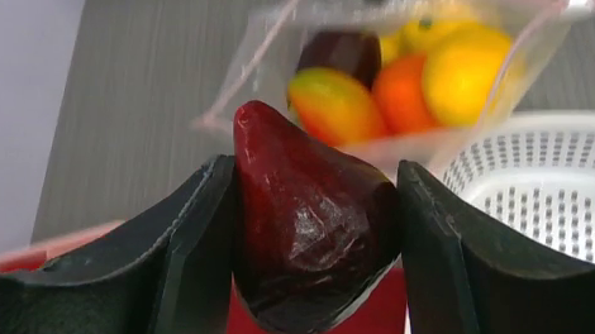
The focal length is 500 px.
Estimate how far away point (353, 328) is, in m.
0.434
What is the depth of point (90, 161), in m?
0.647
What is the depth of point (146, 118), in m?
0.642
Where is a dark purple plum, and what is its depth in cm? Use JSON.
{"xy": [309, 227], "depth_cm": 11.5}
